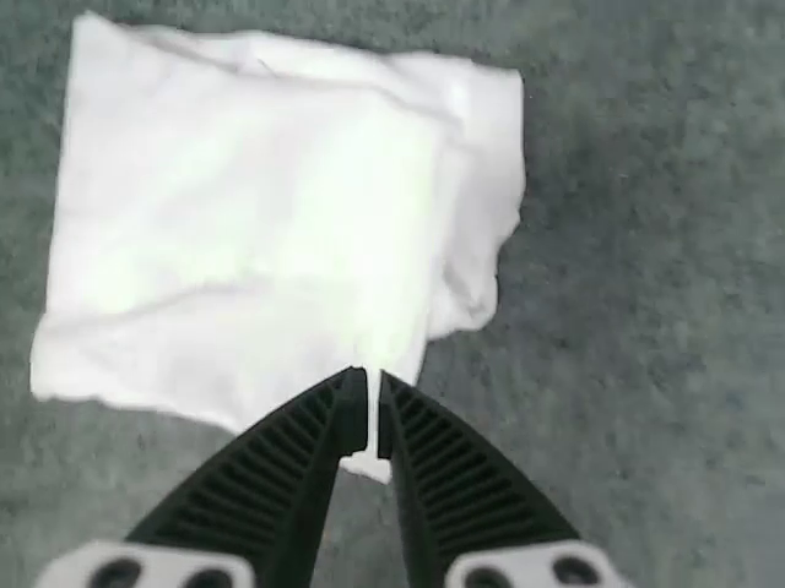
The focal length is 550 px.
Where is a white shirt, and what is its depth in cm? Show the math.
Position in the image: (256, 219)
Opposite edges: (55, 207), (496, 264)
Apparent size = √((496 − 55)² + (264 − 207)²) = 445 px
Physical size ≈ 17.6 cm
Depth = focal length × physical size ÷ apparent size = 550 × 17.6 ÷ 445 = 21.8 cm
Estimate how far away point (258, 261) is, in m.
0.223
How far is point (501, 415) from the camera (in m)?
0.239
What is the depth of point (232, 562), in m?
0.072
